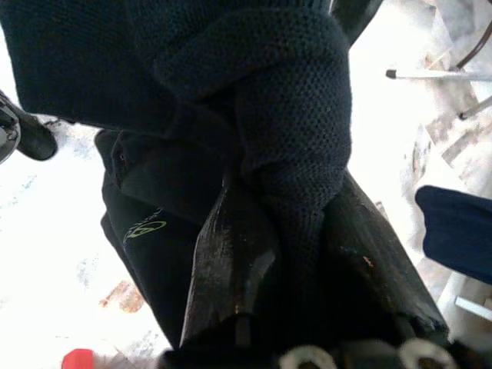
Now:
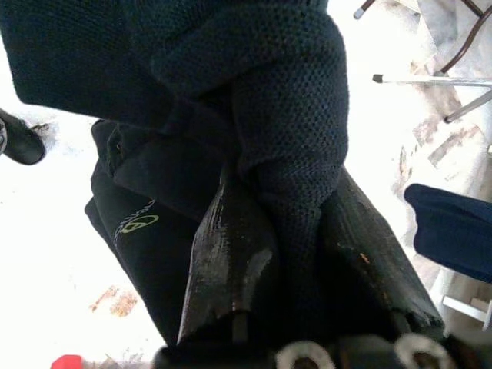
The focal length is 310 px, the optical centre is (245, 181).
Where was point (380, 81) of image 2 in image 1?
[394, 76]
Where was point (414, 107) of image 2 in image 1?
[428, 103]
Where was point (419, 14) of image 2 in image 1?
[434, 8]
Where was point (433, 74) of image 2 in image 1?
[449, 69]
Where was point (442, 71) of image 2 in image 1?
[458, 66]
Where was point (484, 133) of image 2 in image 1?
out of view
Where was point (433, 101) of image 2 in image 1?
[448, 97]
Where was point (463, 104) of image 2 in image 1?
[479, 101]
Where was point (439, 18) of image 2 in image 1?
[455, 12]
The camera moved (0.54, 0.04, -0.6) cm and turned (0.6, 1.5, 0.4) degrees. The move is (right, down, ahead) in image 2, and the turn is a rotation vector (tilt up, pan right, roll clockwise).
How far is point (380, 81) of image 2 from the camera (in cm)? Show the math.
Match in image 1: (394, 76)
Lens distortion: small
Without the rotation = (394, 76) rotated by (-0.6, -1.5, -0.4) degrees = (383, 80)
Disparity in x = 383 − 380 = 3 px, too small to triangulate
Depth by eye ≈ 97.5 cm
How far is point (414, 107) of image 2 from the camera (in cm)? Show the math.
Match in image 1: (428, 103)
Lens distortion: small
Without the rotation = (428, 103) rotated by (-0.6, -1.5, -0.4) degrees = (416, 106)
Disparity in x = 416 − 414 = 2 px, too small to triangulate
Depth by eye ≈ 106.3 cm
